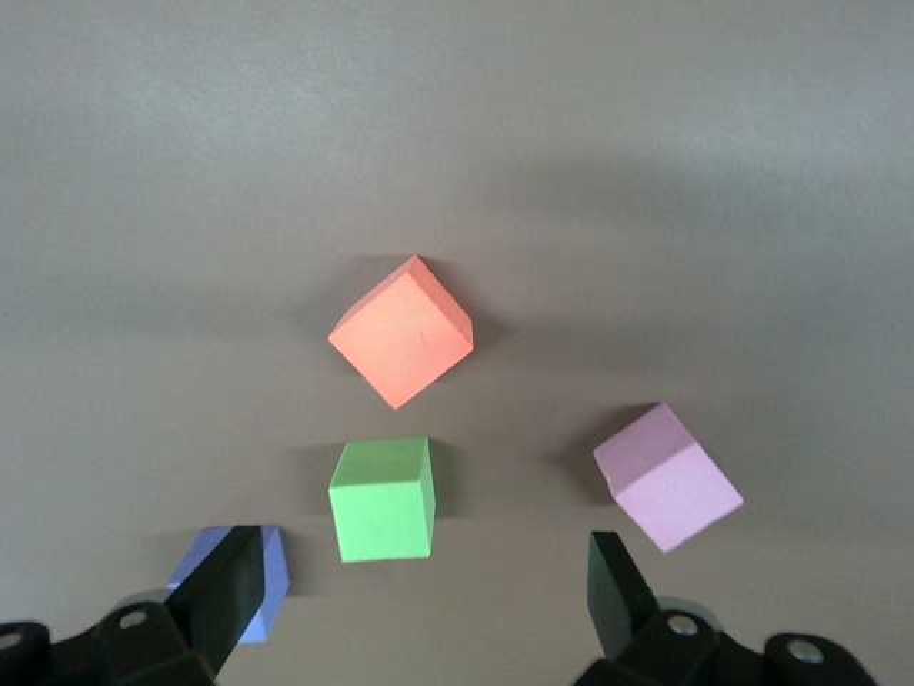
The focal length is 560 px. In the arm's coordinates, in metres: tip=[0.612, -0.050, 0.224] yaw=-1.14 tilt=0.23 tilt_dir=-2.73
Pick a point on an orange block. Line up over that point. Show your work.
Orange block: pixel (404, 335)
Spot straight below the gripper: (444, 364)
Error right in the image ≈ -0.023 m
Error up in the image ≈ 0.018 m
Image right, in the arm's axes = (cos(yaw), sin(yaw)) = (cos(-1.14), sin(-1.14)) = (0.418, -0.909)
Image up, in the arm's axes = (-sin(yaw), cos(yaw)) = (0.909, 0.418)
Move = error right × image right + error up × image up = -0.023 × (0.418, -0.909) + 0.018 × (0.909, 0.418) = (0.007, 0.028) m
New position = tip + move = (0.612, -0.050) + (0.007, 0.028) = (0.619, -0.022) m
Length of the move = √(0.007² + 0.028²) = 0.029 m
Already lined up (within 0.02 m)? 0.029 ≥ 0.02, so no
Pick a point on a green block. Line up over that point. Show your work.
Green block: pixel (382, 489)
Spot straight below the gripper: (444, 364)
Error right in the image ≈ -0.042 m
Error up in the image ≈ -0.087 m
Image right, in the arm's axes = (cos(yaw), sin(yaw)) = (cos(-1.14), sin(-1.14)) = (0.418, -0.909)
Image up, in the arm's axes = (-sin(yaw), cos(yaw)) = (0.909, 0.418)
Move = error right × image right + error up × image up = -0.042 × (0.418, -0.909) + (-0.087) × (0.909, 0.418) = (-0.097, 0.002) m
New position = tip + move = (0.612, -0.050) + (-0.097, 0.002) = (0.515, -0.048) m
Length of the move = √((-0.097)² + 0.002²) = 0.097 m
Already lined up (within 0.02 m)? 0.097 ≥ 0.02, so no
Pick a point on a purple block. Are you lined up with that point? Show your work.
Purple block: pixel (661, 475)
Spot straight below the gripper: (444, 364)
Error right in the image ≈ 0.137 m
Error up in the image ≈ -0.078 m
Image right, in the arm's axes = (cos(yaw), sin(yaw)) = (cos(-1.14), sin(-1.14)) = (0.418, -0.909)
Image up, in the arm's axes = (-sin(yaw), cos(yaw)) = (0.909, 0.418)
Move = error right × image right + error up × image up = 0.137 × (0.418, -0.909) + (-0.078) × (0.909, 0.418) = (-0.014, -0.157) m
New position = tip + move = (0.612, -0.050) + (-0.014, -0.157) = (0.598, -0.207) m
Length of the move = √((-0.014)² + (-0.157)²) = 0.158 m
Lined up (within 0.02 m)? 0.158 ≥ 0.02, so no
